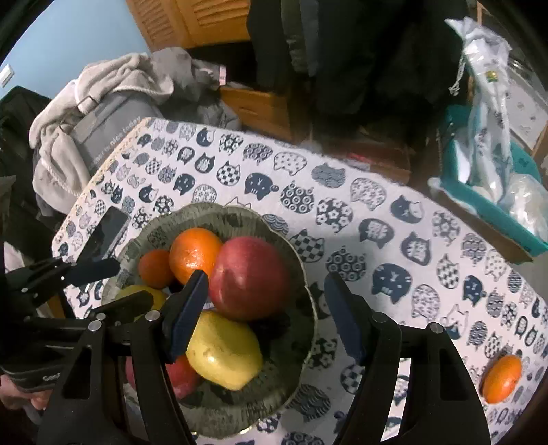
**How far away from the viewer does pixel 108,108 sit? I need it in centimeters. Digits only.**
33.4

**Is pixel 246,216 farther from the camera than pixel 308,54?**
No.

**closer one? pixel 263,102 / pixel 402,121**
pixel 402,121

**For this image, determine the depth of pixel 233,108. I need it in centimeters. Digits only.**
76.6

